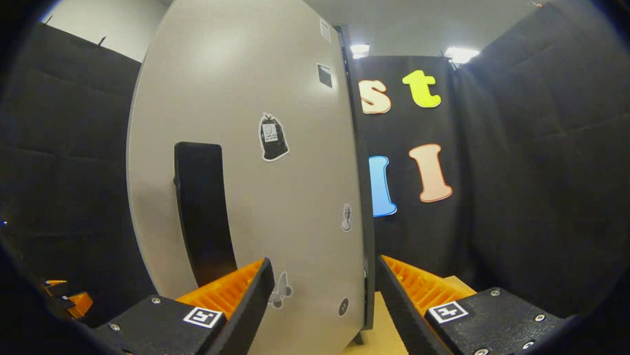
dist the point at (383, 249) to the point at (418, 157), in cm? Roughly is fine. Straight line: 50 centimeters.
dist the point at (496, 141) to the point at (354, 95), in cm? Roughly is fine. Straight line: 83 centimeters.
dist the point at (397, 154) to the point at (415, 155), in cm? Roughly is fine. Straight line: 9 centimeters.
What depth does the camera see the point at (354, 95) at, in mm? Estimated at 383 millimeters.
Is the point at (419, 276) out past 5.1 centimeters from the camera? Yes
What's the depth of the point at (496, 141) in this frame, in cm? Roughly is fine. Estimated at 74 centimeters.
